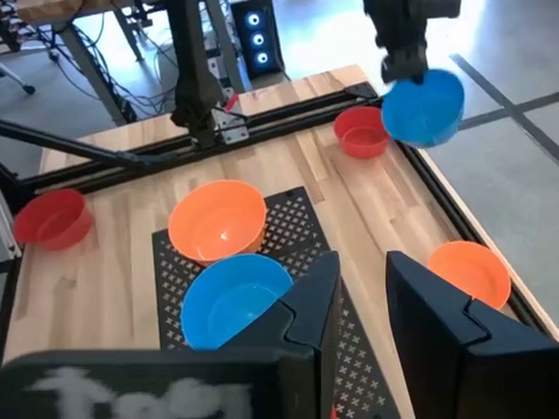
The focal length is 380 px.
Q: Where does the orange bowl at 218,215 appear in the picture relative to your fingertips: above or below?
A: above
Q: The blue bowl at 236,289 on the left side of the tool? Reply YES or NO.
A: YES
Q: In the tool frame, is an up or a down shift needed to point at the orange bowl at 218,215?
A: down
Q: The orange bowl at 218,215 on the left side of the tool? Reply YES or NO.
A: YES
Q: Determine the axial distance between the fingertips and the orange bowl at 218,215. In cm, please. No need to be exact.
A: 38 cm
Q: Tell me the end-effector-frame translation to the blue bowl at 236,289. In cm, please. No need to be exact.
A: left by 12 cm; down by 18 cm; forward by 27 cm
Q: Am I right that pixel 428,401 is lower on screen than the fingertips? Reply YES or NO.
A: YES
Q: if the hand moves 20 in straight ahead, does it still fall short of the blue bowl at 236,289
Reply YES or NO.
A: NO
